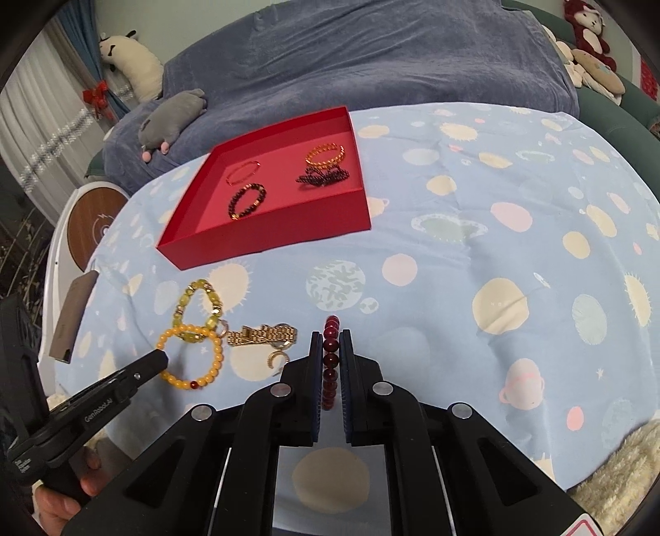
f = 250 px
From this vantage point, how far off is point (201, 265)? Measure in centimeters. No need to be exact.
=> It's roughly 28 centimeters from the lens.
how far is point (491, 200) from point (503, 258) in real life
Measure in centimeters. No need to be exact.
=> Straight line: 8 centimeters.
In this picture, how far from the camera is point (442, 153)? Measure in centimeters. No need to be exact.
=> Roughly 28 centimeters from the viewpoint.
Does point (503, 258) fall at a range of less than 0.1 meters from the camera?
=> no
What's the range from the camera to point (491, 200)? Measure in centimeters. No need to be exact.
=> 22 centimeters.
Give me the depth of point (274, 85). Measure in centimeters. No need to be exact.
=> Roughly 96 centimeters from the viewpoint.
